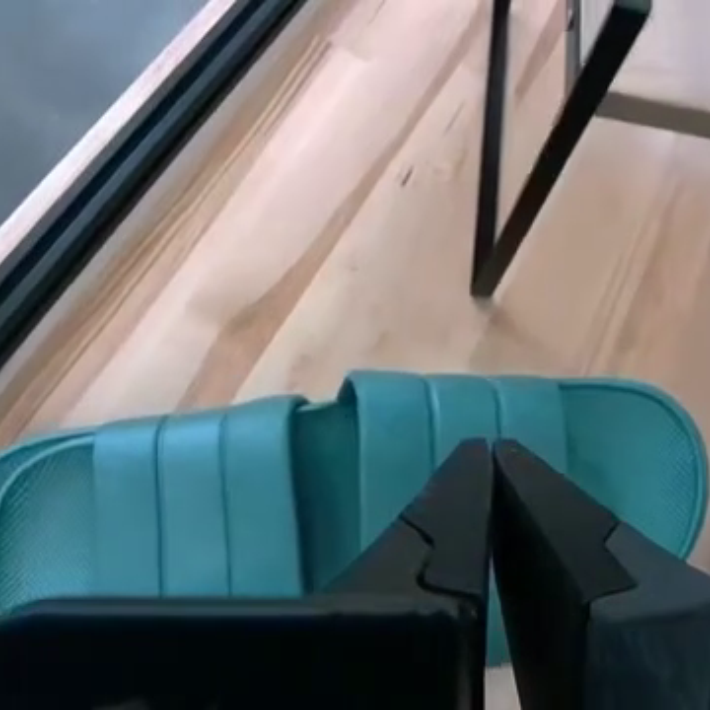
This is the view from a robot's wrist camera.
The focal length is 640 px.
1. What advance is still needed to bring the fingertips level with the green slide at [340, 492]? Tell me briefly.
The green slide at [340, 492] is 10.0 cm ahead.
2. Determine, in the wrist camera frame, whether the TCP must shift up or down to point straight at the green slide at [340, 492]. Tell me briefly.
Down, in the image.
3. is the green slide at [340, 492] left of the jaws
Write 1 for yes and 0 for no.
1
